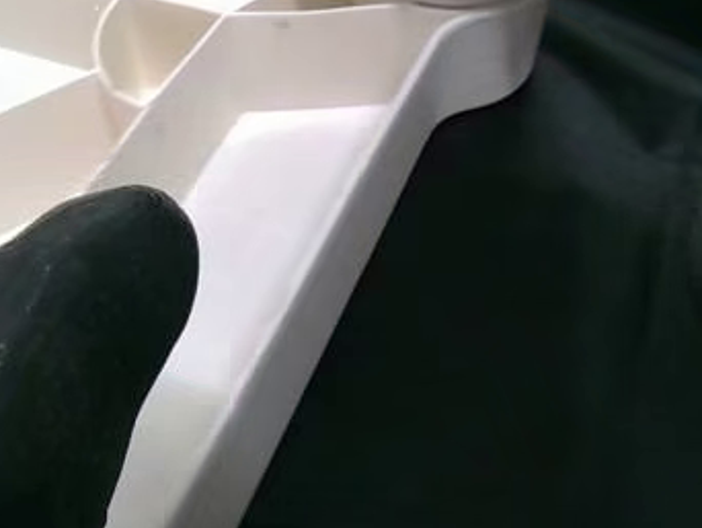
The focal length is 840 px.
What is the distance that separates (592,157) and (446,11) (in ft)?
0.21

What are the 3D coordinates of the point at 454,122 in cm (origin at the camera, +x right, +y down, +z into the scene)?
(3.2, -4.3, 25.1)

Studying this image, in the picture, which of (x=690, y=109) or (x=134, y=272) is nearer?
(x=134, y=272)

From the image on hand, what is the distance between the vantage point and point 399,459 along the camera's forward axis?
0.19 metres

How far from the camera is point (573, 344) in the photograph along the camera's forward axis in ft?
0.69

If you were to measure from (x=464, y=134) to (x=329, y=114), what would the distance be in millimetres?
45

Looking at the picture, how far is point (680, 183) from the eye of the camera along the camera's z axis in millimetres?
241

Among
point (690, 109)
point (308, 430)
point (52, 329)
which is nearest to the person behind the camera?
point (52, 329)

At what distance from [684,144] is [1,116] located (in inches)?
7.57

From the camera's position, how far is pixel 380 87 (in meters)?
0.23

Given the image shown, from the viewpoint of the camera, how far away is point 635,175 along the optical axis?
24.3cm

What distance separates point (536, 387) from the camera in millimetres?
201

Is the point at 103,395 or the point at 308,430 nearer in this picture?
the point at 103,395

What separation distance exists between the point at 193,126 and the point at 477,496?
0.11 metres

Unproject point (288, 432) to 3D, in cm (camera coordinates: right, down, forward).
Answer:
(-1.4, 3.6, 18.8)

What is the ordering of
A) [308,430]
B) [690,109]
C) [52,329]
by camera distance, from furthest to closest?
1. [690,109]
2. [308,430]
3. [52,329]

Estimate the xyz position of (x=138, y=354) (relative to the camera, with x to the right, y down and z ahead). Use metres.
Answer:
(-0.020, 0.008, 0.081)

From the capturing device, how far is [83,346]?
7.2 cm

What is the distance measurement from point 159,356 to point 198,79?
132 millimetres

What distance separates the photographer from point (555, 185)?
240 millimetres

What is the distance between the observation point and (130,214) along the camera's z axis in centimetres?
8.7

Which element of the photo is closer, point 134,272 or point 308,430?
point 134,272

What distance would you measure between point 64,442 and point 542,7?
206 millimetres
